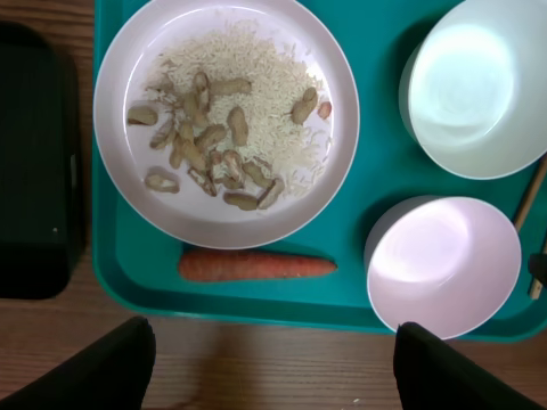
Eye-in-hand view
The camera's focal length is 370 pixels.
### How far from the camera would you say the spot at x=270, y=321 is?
It's 32.1 centimeters away.

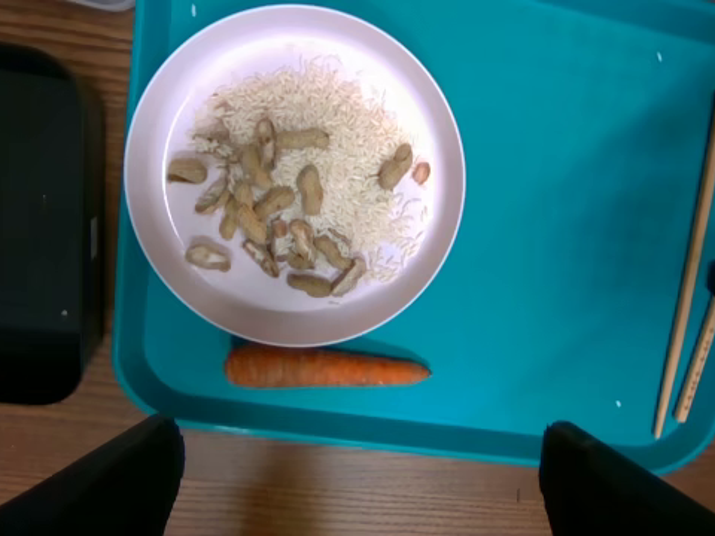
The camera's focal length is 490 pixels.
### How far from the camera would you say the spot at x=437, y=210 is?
It's 28.8 centimeters away.

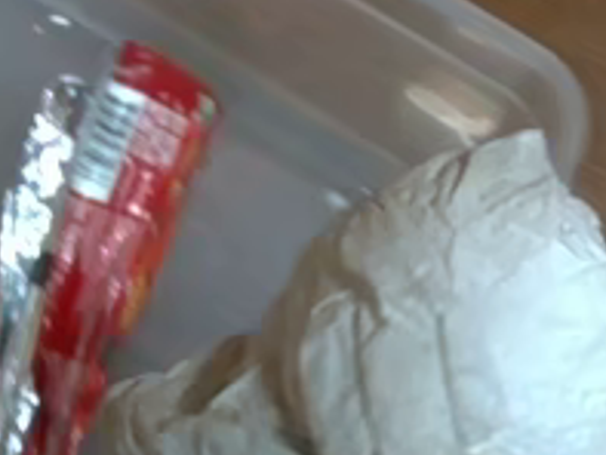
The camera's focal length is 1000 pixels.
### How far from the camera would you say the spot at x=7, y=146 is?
It's 32.2 centimeters away.

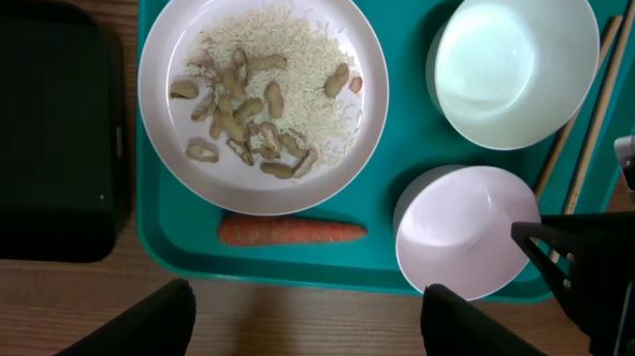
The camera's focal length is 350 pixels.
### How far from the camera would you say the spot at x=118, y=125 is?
It's 26.3 centimeters away.

